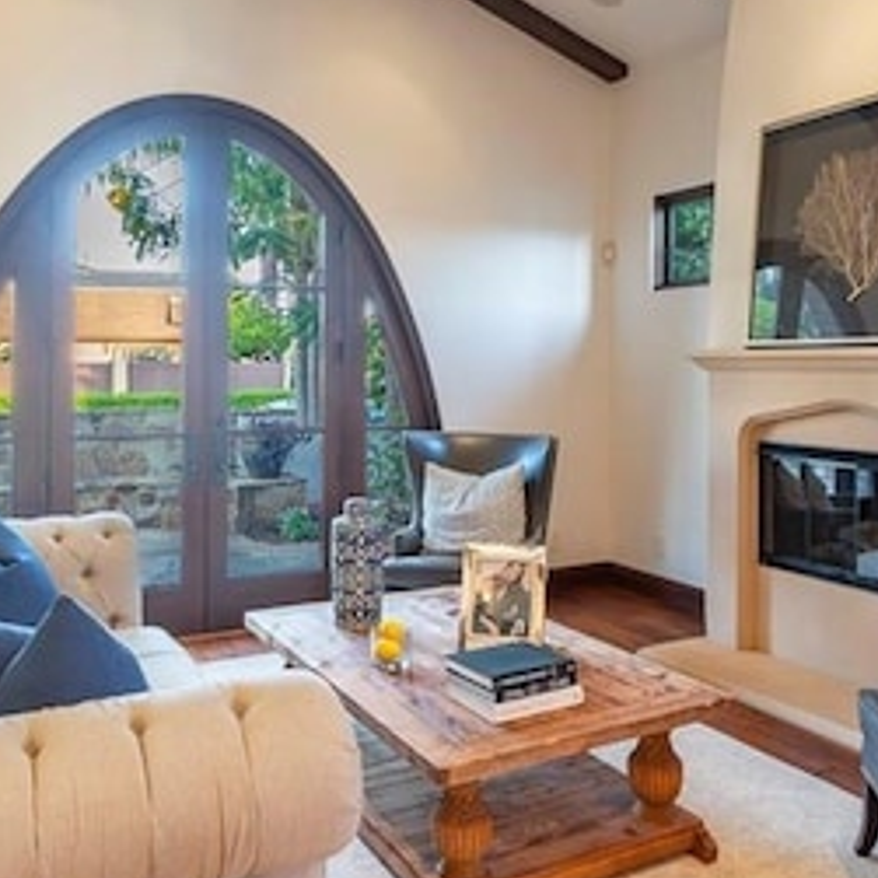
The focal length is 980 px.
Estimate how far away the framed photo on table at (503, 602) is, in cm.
284.2
